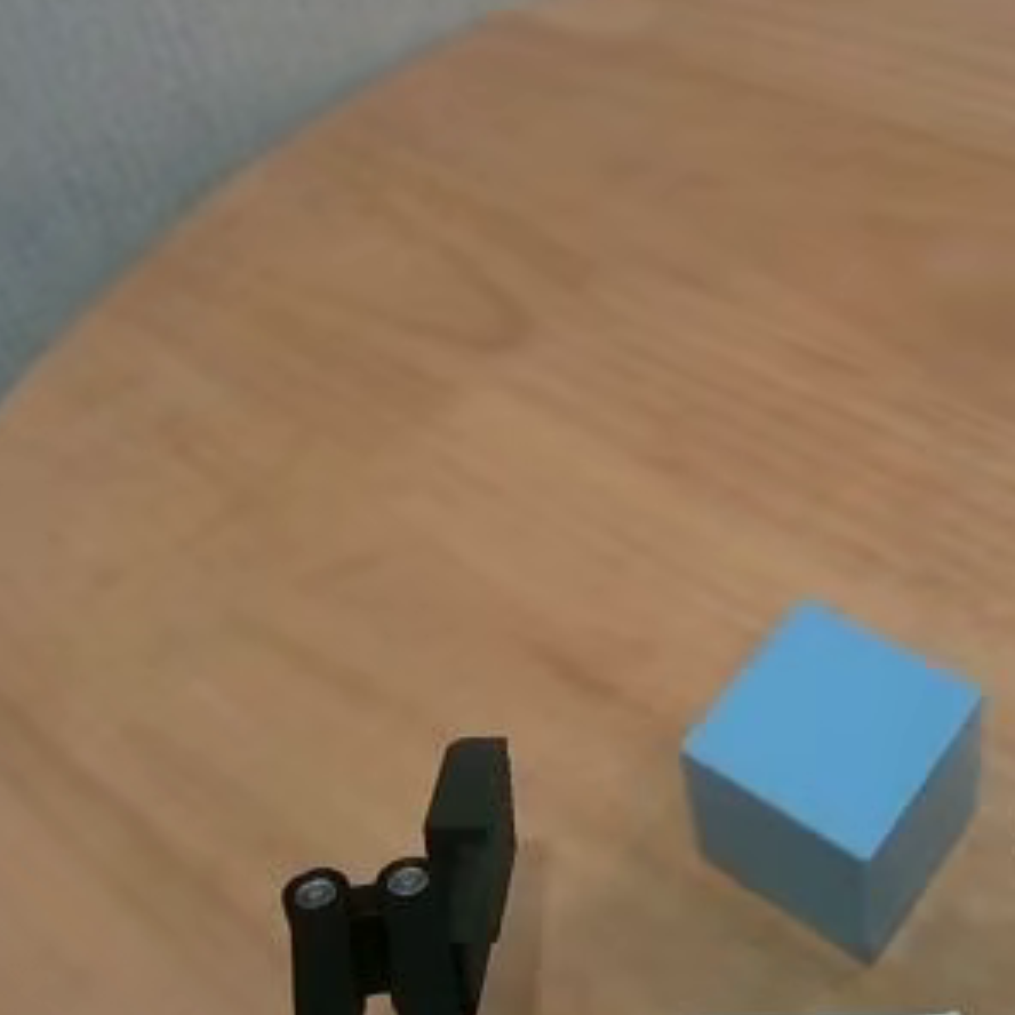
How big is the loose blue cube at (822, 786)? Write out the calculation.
Actual size ≈ 4.0 cm
Edge pixels: (755, 889), (911, 651)
Apparent size = √((911 − 755)² + (889 − 651)²) = 285 px
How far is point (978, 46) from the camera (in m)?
0.353
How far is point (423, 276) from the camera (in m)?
0.308
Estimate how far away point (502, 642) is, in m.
0.231
